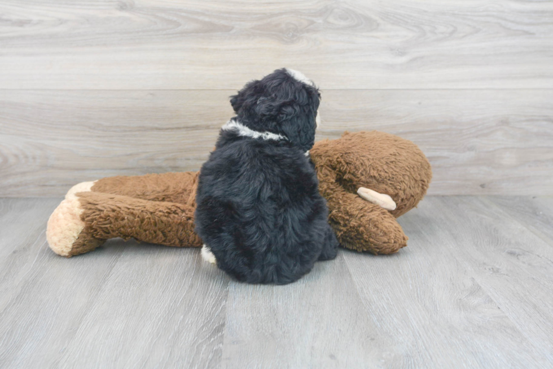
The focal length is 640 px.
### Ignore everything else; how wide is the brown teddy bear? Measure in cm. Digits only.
18.8

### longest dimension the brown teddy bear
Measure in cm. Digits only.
48.0

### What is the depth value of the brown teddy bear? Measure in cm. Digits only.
85.5

